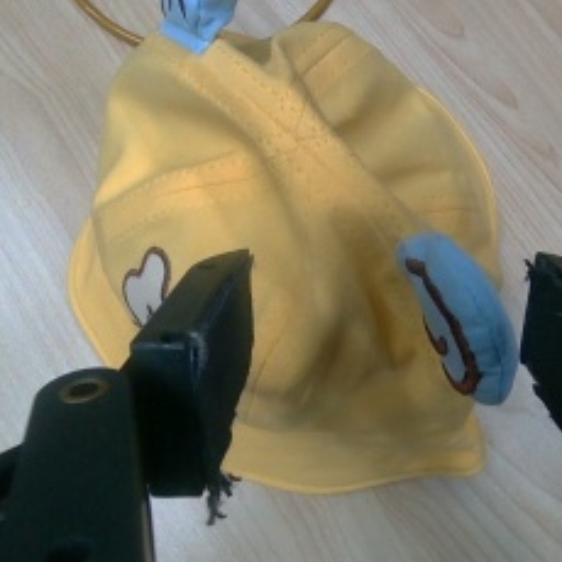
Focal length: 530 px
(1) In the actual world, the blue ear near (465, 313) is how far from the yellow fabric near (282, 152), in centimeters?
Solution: 5.7 cm
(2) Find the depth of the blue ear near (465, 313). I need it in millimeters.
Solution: 113 mm
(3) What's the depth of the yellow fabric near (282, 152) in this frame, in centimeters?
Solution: 12.8 cm
